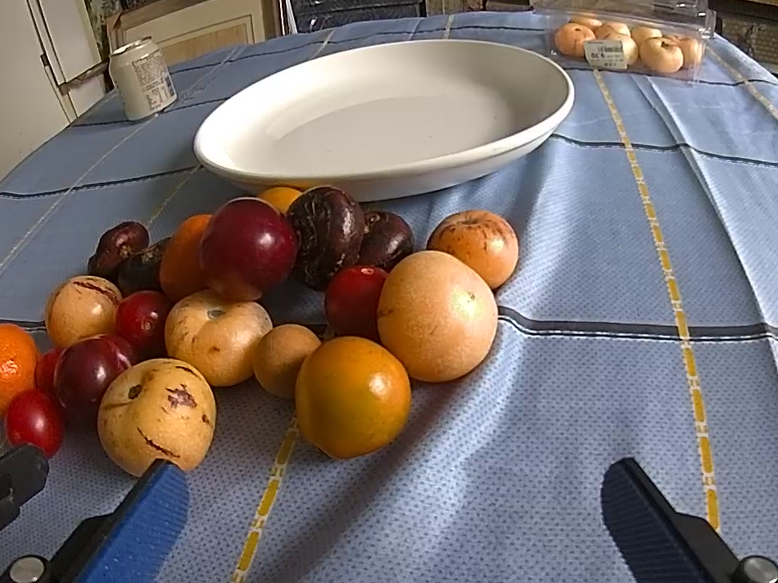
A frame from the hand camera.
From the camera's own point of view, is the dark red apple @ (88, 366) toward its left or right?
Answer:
left
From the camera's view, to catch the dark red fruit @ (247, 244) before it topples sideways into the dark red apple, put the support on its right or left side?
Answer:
left
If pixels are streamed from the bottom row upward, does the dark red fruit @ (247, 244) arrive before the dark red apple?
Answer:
no
